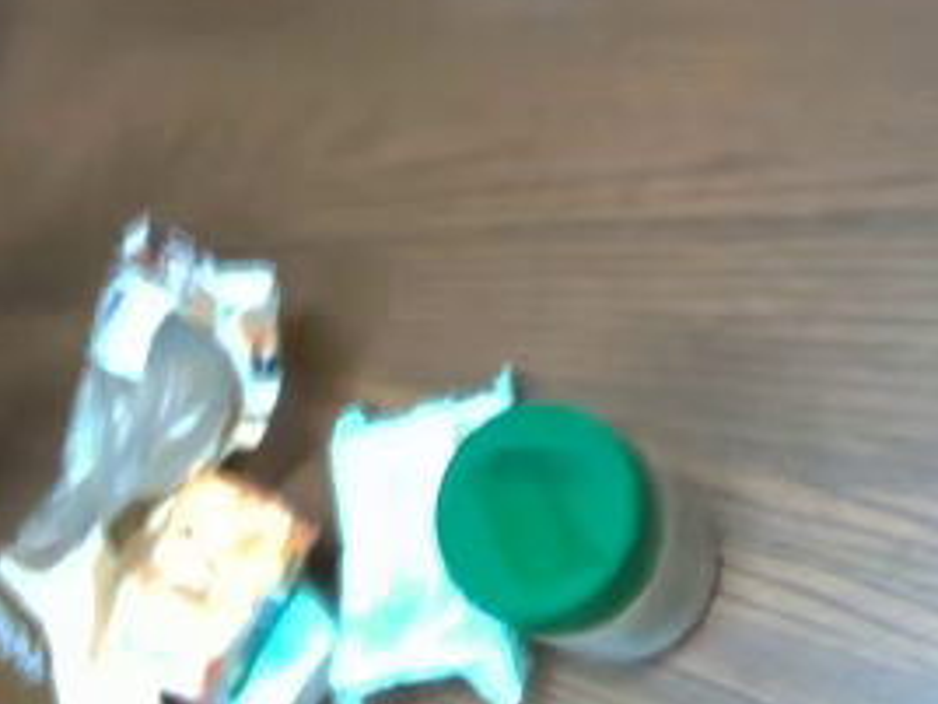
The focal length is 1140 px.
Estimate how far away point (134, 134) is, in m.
0.62
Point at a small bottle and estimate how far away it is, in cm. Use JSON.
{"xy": [575, 537], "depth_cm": 32.3}
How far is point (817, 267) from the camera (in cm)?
41.3
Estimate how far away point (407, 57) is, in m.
0.55
